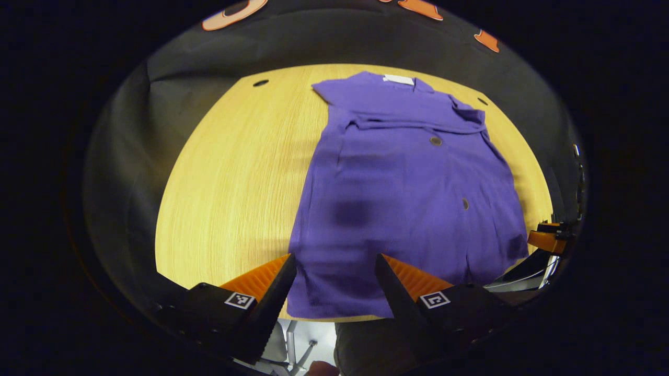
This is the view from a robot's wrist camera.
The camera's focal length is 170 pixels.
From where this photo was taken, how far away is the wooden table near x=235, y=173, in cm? The wooden table near x=235, y=173 lies at roughly 25.0 cm from the camera.
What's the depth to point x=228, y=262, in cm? The estimated depth of point x=228, y=262 from the camera is 18.4 cm.
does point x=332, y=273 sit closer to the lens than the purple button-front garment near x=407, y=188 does yep
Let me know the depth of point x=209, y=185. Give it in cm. Point x=209, y=185 lies at roughly 24.4 cm from the camera.
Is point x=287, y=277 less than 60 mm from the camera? nope
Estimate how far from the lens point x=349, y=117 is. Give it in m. Point x=349, y=117 appears at a camera distance of 0.289 m.
